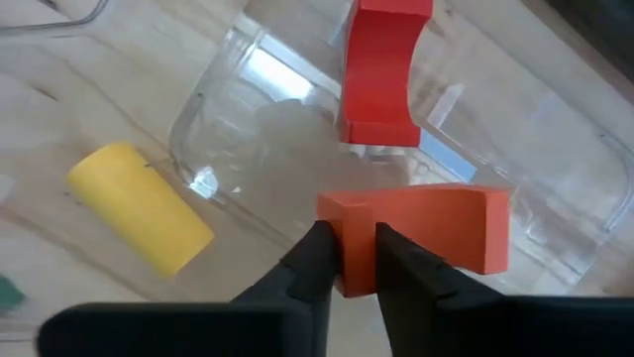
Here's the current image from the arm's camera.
Prompt: If a cover slid in from the right edge of the image, would the red arch block at pixel 450,216 be hidden before or after the yellow cylinder at pixel 117,184?
A) before
B) after
Response: A

Prompt: Dragging a cursor across the photo from the right edge to the left edge, which would it pass first, the red arch block at pixel 450,216 or the yellow cylinder at pixel 117,184?
A) the yellow cylinder
B) the red arch block
Response: B

